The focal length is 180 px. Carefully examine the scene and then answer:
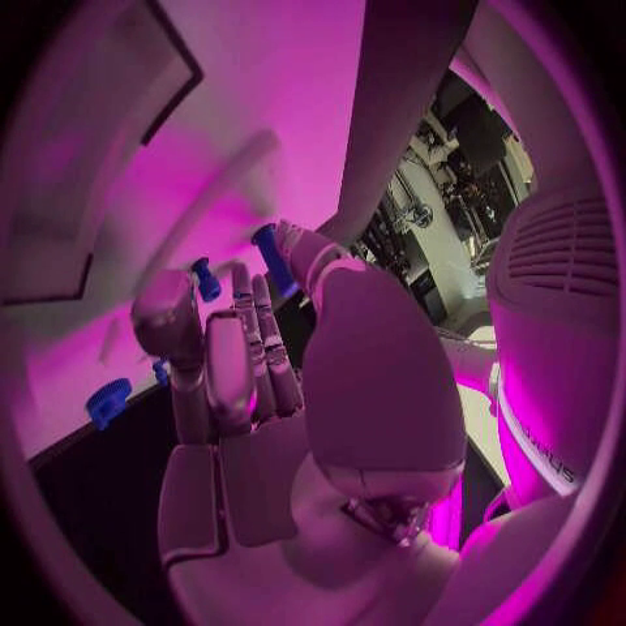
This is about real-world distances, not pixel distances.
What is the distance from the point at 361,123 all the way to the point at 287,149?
63 mm

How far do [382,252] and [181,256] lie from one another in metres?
0.594

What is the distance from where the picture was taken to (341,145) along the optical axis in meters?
0.103

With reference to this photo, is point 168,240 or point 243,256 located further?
point 243,256

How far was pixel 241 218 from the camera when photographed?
0.096 metres

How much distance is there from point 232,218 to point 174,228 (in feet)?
0.111

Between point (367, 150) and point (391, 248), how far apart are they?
482 mm

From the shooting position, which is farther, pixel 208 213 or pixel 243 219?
pixel 243 219

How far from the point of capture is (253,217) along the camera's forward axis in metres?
0.104

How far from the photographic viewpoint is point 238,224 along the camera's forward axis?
98 millimetres

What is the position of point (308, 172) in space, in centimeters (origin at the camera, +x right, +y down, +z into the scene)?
(0.0, -7.9, 10.9)

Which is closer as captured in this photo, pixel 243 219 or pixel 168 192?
pixel 168 192

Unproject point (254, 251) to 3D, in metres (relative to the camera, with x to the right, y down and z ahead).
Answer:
(-0.046, -0.042, 0.143)

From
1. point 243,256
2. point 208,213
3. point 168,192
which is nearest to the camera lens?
point 168,192

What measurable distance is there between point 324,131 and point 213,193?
0.069m

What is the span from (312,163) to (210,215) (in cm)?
7.3

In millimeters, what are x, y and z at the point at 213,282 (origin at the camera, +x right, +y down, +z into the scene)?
(-57, -15, 95)

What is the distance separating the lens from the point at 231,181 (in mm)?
68

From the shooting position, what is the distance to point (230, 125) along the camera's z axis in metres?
0.048

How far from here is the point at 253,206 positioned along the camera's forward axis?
0.096 meters

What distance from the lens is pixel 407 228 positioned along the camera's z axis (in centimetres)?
127.0

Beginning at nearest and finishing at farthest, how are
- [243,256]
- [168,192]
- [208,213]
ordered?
[168,192] → [208,213] → [243,256]

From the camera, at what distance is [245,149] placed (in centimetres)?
6.2
